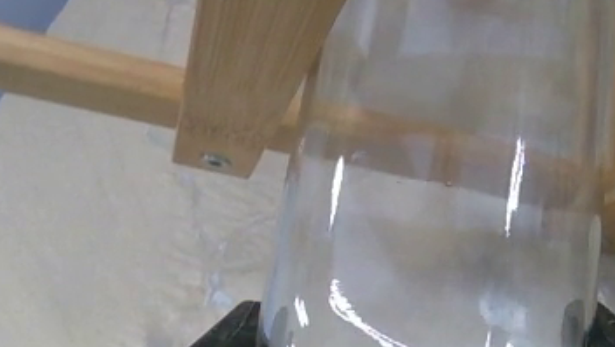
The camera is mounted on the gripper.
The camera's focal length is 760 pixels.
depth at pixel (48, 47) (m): 0.181
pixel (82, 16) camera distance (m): 0.401
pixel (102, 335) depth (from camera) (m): 0.316
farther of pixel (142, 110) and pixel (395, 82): pixel (142, 110)
